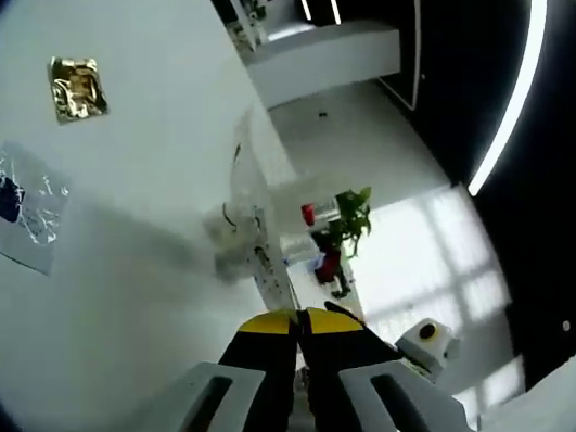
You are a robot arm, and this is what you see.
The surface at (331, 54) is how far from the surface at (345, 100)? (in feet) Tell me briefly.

About 3.4 feet, straight-line.

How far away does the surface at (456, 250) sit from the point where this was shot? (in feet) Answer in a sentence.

The camera is 6.6 feet from the surface at (456, 250).

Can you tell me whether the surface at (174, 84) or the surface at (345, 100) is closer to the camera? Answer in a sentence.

The surface at (174, 84) is the nearer one.

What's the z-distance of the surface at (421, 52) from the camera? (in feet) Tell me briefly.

Looks like 6.3 feet.

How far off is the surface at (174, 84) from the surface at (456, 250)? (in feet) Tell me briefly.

Roughly 8.9 feet.

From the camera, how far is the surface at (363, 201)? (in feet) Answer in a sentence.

The depth is 3.7 feet.

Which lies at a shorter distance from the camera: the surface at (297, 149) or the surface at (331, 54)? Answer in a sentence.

Pretty sure it's the surface at (331, 54).

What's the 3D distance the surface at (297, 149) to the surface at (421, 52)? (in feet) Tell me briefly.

Roughly 7.1 feet in a straight line.

